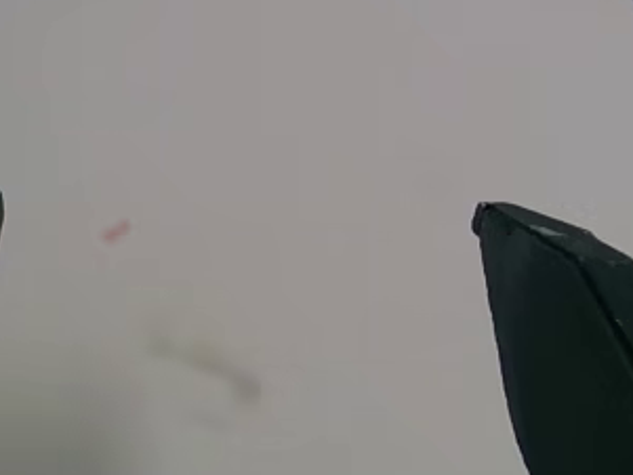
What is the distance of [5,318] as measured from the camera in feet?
0.629

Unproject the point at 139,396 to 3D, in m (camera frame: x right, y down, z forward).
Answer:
(-0.040, 0.036, 0.188)

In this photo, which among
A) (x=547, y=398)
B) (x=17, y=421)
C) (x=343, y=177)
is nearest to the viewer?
(x=547, y=398)

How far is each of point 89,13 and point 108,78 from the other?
3.4 centimetres

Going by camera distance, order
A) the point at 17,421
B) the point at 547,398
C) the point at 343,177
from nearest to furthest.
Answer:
the point at 547,398 → the point at 17,421 → the point at 343,177

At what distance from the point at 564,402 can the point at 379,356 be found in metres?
0.113

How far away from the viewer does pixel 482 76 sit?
295mm

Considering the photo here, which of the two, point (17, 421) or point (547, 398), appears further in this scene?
point (17, 421)

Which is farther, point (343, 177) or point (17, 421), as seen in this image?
point (343, 177)

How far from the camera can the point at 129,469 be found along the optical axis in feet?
0.583

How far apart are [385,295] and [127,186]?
2.97 inches

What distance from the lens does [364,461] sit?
194 mm

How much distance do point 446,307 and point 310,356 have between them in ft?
0.139

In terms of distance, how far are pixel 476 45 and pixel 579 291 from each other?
0.223m

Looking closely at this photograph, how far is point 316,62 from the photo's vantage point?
0.279 m

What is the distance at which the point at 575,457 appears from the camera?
9.7 centimetres

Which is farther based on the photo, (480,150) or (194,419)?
(480,150)

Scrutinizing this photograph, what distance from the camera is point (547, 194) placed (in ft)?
0.868

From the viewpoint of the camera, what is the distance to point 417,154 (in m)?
0.262

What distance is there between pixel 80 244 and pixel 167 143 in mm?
45

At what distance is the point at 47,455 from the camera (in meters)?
0.174

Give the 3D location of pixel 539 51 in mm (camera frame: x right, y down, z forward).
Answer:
(80, -68, 311)

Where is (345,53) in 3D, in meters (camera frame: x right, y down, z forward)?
(0.010, -0.063, 0.286)
